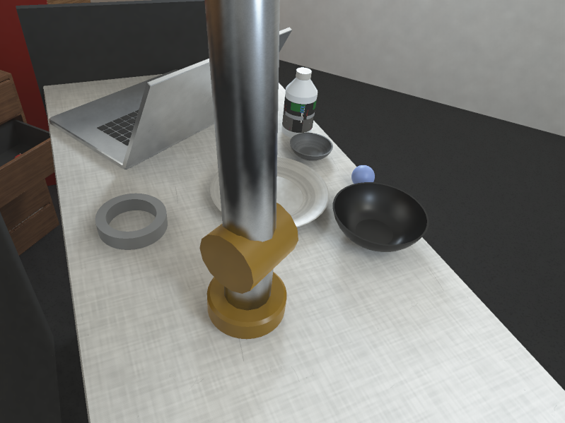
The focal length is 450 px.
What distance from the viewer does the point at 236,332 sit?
57.2 centimetres

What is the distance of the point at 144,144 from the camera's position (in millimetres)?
799

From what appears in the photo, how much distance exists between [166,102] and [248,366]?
1.424ft

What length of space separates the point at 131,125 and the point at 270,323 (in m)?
0.553

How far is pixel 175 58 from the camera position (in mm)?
1125

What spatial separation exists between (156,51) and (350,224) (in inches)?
26.49

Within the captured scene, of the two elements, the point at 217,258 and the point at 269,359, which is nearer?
the point at 217,258

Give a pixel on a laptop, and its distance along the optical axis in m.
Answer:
(158, 117), 0.754 m

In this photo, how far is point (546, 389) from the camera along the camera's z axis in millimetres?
567

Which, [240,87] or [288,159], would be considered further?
[288,159]

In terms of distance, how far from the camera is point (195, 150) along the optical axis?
0.895 m

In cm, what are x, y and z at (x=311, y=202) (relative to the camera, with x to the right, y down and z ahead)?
(5.1, -1.6, 78.9)

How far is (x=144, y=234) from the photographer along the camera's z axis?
67.5 centimetres

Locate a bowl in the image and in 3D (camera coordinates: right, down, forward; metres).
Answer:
(380, 216), at (0.169, 0.009, 0.784)

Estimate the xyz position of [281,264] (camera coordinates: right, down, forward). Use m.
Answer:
(-0.001, 0.081, 0.687)

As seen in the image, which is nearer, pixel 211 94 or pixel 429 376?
pixel 429 376

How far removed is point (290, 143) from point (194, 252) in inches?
12.84

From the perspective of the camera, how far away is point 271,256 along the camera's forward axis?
512 mm

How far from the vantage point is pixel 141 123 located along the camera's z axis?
0.725 m

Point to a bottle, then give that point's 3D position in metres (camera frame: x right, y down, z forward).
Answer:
[299,104], at (0.034, -0.214, 0.909)
